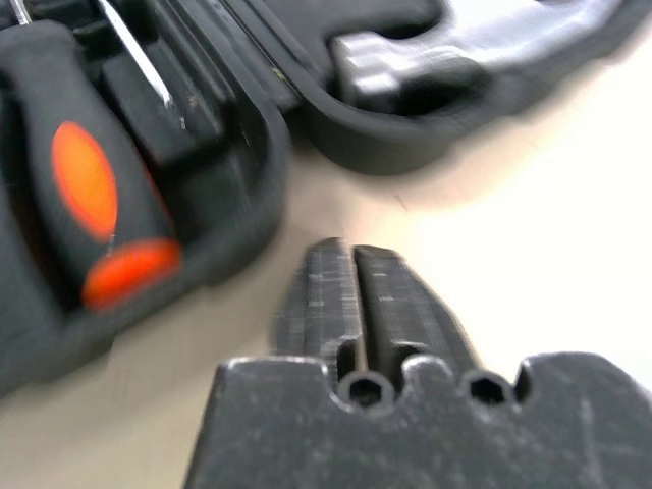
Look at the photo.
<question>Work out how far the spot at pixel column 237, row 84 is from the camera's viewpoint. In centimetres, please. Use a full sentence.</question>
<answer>The z-distance from the camera to the spot at pixel column 237, row 84 is 10.3 cm.</answer>
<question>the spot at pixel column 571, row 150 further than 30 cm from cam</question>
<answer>no</answer>
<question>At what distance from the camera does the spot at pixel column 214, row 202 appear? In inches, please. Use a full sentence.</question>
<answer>The depth of the spot at pixel column 214, row 202 is 4.4 in.</answer>
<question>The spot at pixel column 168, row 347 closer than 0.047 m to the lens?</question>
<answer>no</answer>
